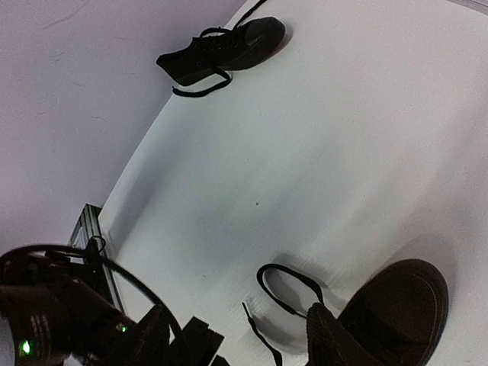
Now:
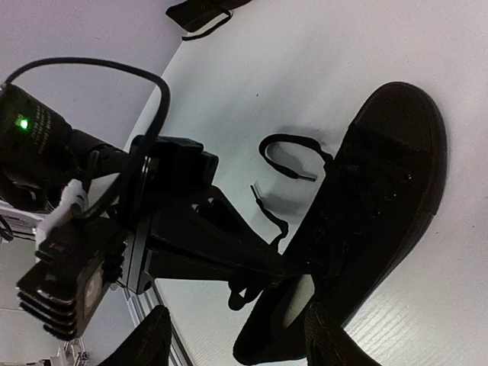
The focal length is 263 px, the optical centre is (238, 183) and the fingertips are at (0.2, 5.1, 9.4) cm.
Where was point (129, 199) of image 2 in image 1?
out of view
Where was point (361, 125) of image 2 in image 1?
[369, 309]
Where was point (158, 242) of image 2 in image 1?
out of view
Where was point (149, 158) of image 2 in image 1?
out of view
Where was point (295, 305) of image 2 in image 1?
out of view
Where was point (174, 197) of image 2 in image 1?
out of view
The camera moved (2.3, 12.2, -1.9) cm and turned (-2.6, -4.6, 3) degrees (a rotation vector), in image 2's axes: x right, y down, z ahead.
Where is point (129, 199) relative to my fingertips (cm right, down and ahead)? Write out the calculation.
Same point in image 1: out of view, so can't triangulate
Depth ≈ 14.1 cm
Right of the camera ≈ -6.2 cm
Down from the camera ≈ 0.9 cm
From the fingertips = (right, down, depth) - fingertips = (-6.2, 0.9, 14.1) - (0.2, 5.1, 9.4) = (-6.4, -4.2, 4.7) cm
Between the fingers? no
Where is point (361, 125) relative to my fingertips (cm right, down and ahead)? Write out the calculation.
Same point in image 1: (369, 309)
Lens distortion: too large to triangulate
Depth ≈ 17.8 cm
Right of the camera ≈ 9.1 cm
Down from the camera ≈ -4.3 cm
From the fingertips = (right, down, depth) - fingertips = (9.1, -4.3, 17.8) - (0.2, 5.1, 9.4) = (8.9, -9.4, 8.4) cm
Between the fingers? no
